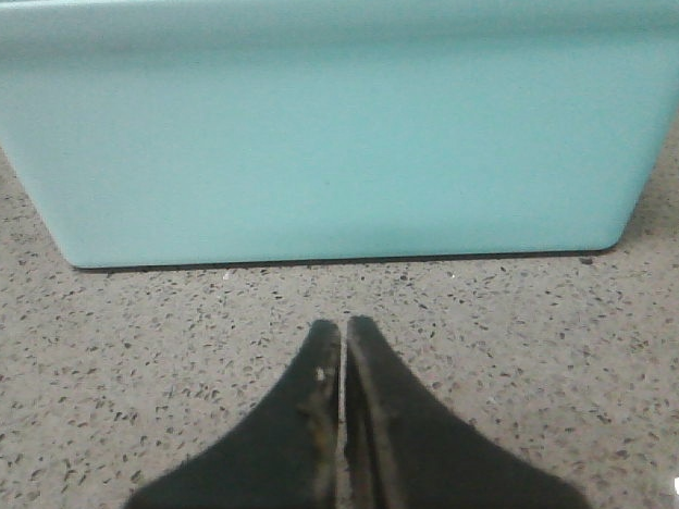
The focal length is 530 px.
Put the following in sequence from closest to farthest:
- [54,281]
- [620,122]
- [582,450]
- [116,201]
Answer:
[582,450] → [620,122] → [116,201] → [54,281]

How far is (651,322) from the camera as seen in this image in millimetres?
185

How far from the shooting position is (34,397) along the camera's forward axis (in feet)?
0.556

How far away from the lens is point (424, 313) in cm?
19.2

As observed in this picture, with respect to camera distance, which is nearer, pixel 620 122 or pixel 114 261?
pixel 620 122

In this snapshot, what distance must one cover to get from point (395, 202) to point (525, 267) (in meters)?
0.059

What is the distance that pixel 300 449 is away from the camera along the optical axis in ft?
0.211

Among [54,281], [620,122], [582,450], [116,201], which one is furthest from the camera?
[54,281]

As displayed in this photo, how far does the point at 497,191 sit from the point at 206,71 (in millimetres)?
105

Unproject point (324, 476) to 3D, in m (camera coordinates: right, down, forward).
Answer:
(-0.002, 0.023, 0.058)

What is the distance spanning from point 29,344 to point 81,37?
0.341 feet

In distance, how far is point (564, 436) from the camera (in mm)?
154

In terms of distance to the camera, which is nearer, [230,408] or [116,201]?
[230,408]

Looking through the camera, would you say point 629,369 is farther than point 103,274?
No

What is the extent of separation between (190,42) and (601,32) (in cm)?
11.8

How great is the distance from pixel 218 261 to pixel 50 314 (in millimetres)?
62

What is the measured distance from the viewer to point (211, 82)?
0.531 ft

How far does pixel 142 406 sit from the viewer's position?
166 millimetres

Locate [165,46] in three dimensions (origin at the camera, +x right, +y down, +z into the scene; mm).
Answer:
(-51, -61, 155)

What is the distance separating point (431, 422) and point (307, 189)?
126 mm

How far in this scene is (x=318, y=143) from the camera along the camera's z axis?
17.5 cm

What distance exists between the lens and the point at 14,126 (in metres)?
0.173

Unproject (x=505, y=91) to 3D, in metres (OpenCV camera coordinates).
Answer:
(0.051, -0.050, 0.164)
